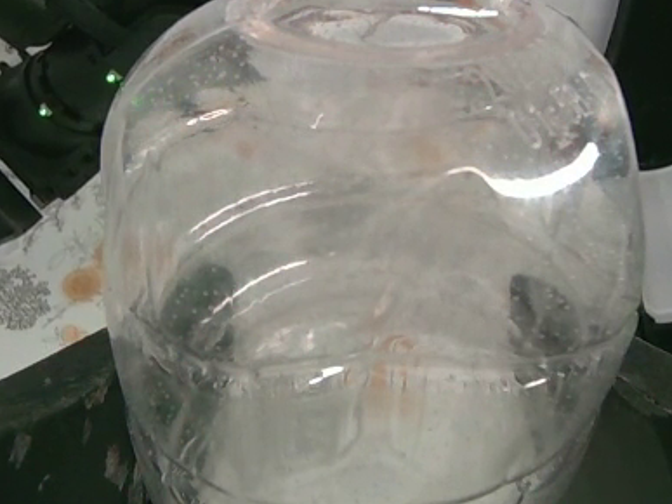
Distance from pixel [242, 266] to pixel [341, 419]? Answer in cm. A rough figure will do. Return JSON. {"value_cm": 2}
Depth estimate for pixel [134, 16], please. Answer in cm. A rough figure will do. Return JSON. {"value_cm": 33}
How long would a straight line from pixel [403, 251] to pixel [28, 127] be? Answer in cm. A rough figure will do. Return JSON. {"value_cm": 38}
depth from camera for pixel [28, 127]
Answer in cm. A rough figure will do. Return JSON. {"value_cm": 41}
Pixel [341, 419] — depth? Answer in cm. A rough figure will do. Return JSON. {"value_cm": 9}
